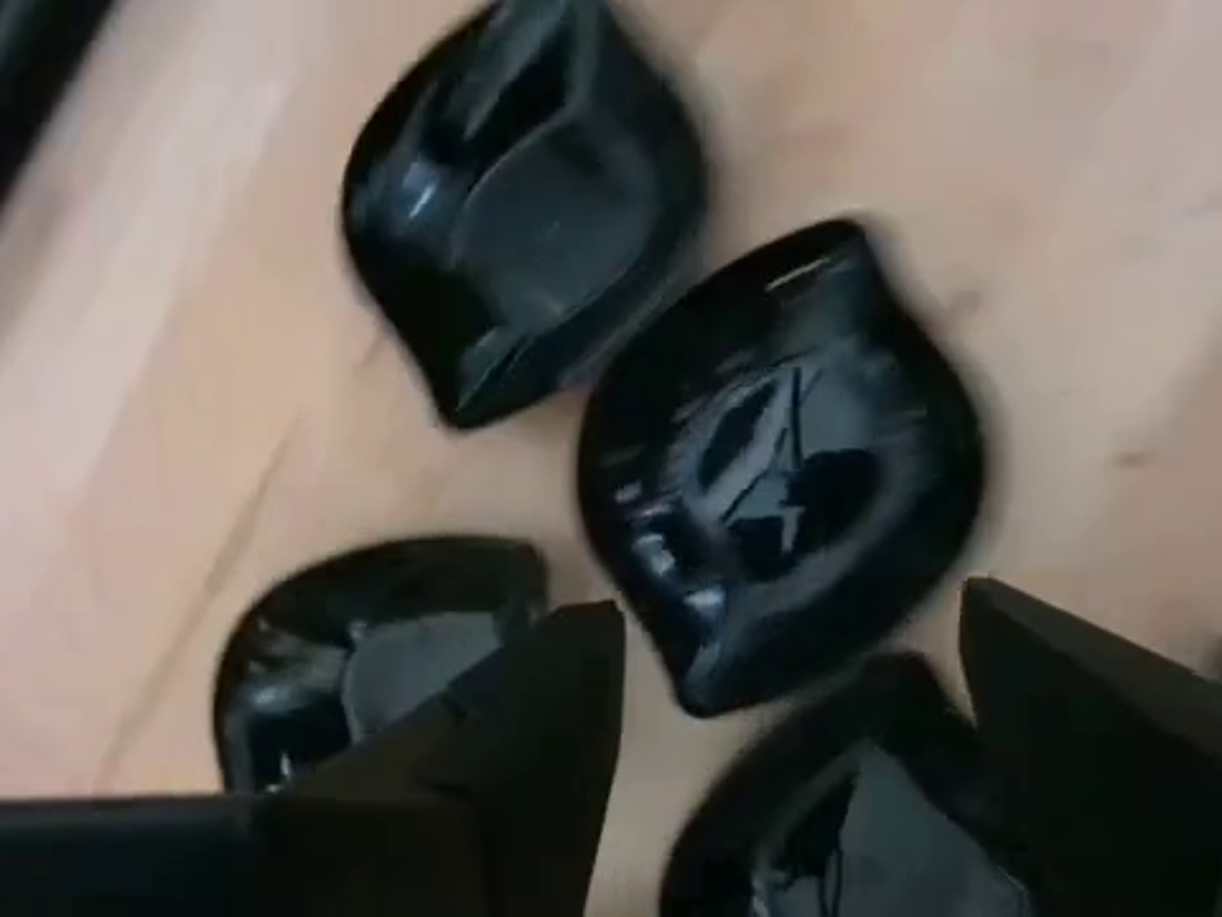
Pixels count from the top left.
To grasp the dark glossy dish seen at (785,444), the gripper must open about 8.4 centimeters.
